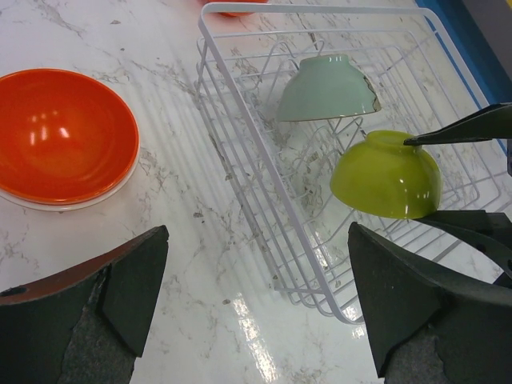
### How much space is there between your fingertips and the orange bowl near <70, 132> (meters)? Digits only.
0.227

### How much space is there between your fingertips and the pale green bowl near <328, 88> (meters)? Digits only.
0.223

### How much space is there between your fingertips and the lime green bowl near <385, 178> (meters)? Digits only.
0.176

